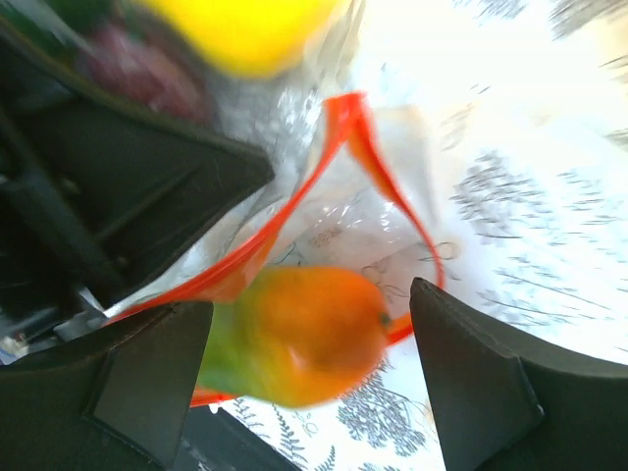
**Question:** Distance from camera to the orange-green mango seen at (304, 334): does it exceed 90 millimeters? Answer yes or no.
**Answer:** Yes.

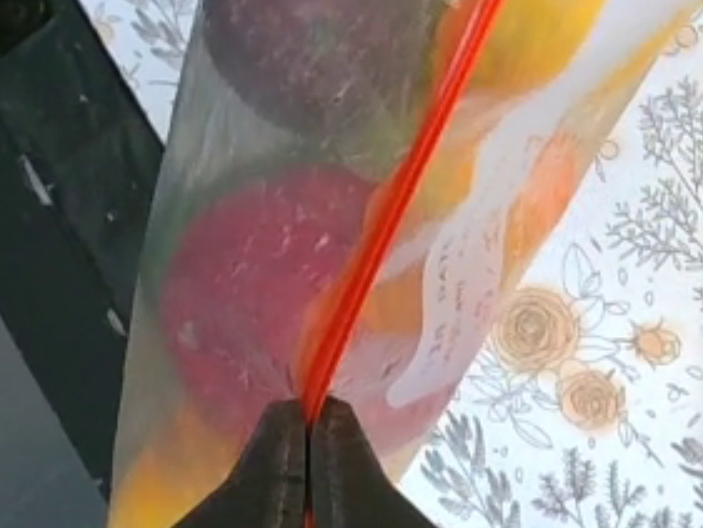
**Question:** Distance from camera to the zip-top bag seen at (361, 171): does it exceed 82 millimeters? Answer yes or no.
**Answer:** Yes.

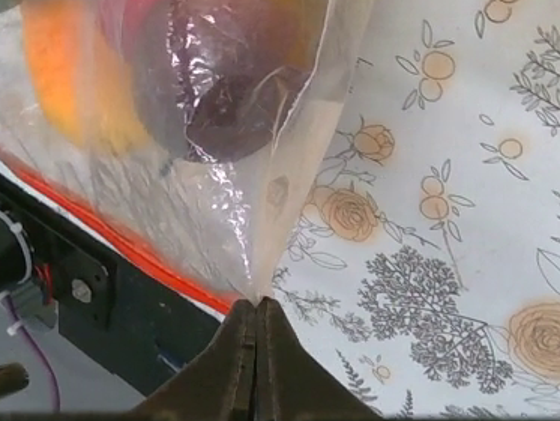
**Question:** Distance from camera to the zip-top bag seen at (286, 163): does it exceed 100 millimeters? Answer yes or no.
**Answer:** Yes.

